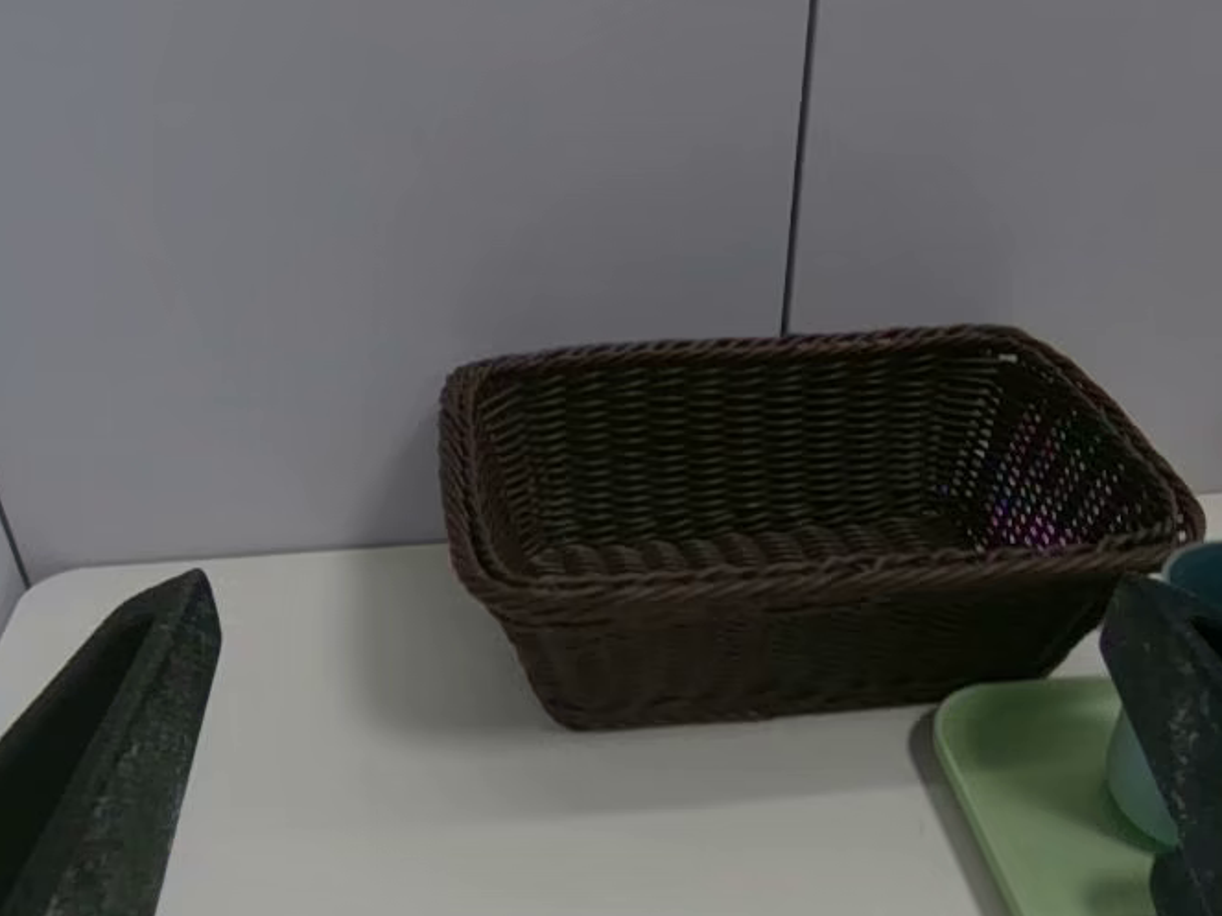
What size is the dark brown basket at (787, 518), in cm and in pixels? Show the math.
Actual size ≈ 29.5 cm
Edge pixels: (449, 548), (1192, 496)
Size in pixels = √((1192 - 449)² + (548 - 496)²) = 745 px
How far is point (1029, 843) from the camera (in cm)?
45.8
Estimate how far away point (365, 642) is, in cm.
57.6
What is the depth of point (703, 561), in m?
0.602
